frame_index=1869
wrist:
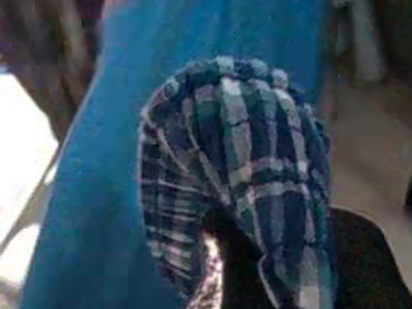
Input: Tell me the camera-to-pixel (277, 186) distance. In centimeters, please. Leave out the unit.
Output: 6.8
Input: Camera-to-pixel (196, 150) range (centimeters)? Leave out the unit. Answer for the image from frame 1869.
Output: 8.4
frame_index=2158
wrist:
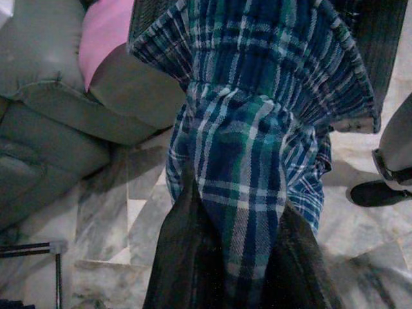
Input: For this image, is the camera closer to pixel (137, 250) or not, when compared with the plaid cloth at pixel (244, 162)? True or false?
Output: False
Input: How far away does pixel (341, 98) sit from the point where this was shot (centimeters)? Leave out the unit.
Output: 9.4
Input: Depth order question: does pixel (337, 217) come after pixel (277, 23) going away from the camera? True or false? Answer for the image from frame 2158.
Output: True
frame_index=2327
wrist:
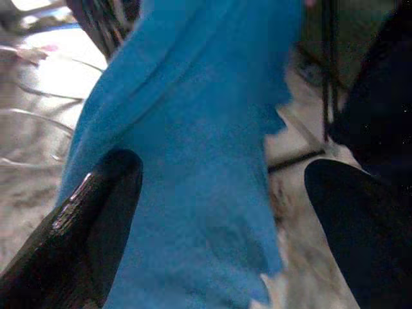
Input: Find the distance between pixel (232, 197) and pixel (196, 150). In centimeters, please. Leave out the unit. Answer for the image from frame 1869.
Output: 1.2
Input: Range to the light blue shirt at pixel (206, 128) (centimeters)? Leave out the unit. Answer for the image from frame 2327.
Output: 13.8
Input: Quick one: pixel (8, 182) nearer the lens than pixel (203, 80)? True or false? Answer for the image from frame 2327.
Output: False
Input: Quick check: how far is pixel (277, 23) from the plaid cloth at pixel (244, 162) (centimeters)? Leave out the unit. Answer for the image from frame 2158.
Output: 4.0
